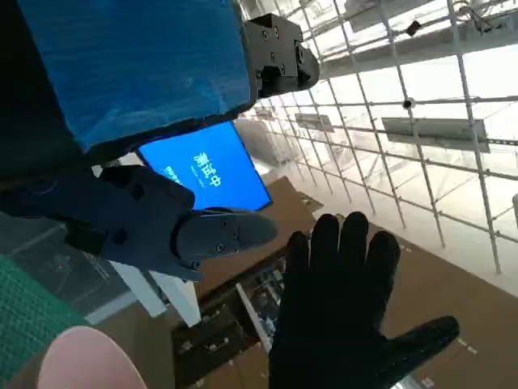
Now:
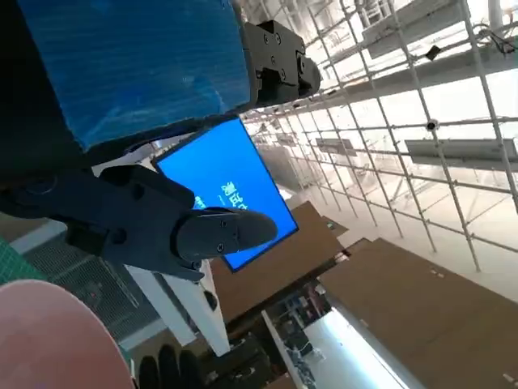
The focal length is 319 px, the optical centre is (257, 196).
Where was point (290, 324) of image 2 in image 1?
[263, 296]
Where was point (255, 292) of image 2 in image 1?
[230, 265]
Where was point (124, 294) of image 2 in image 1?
[92, 267]
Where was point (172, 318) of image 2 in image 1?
[142, 290]
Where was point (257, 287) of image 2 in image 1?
[232, 260]
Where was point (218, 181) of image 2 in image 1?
[191, 152]
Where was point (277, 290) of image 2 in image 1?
[252, 264]
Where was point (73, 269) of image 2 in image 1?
[36, 241]
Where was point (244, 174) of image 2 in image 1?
[218, 145]
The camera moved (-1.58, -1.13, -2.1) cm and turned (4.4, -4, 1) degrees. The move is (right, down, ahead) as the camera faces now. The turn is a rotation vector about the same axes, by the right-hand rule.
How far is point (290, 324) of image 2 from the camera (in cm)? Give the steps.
Match in image 1: (263, 296)
Lens distortion: small
Corrected for the turn = (263, 296) rotated by (-4.4, 4, -1) degrees = (288, 324)
Parallax in x = 288 − 290 = -2 px, too small to triangulate
Estimated depth ≈ 369.2 cm
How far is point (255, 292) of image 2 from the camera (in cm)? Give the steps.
Match in image 1: (230, 265)
Lens distortion: small
Corrected for the turn = (230, 265) rotated by (-4.4, 4, -1) degrees = (253, 291)
Parallax in x = 253 − 255 = -2 px, too small to triangulate
Estimated depth ≈ 370.3 cm
